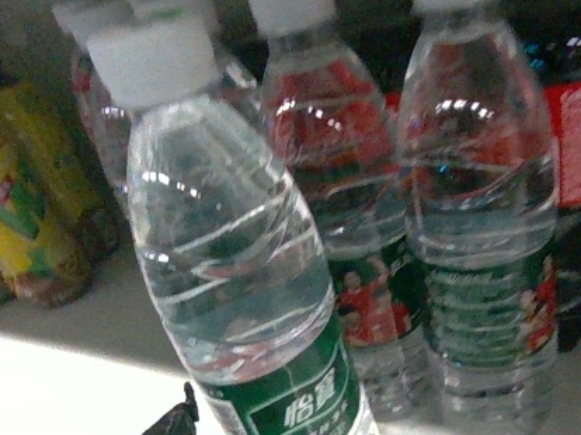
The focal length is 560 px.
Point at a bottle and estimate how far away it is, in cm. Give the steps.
Pixel: (223, 229)
Edge pixels: (154, 307), (322, 251)
Size in pixels = √((322 − 154)² + (307 − 251)²) = 177 px
Real size ≈ 5.9 cm
Depth = focal length × real size ÷ size in pixels = 560 × 5.9 ÷ 177 = 18.7 cm
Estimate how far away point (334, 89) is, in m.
0.229
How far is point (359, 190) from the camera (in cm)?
24.1
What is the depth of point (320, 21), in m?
0.216
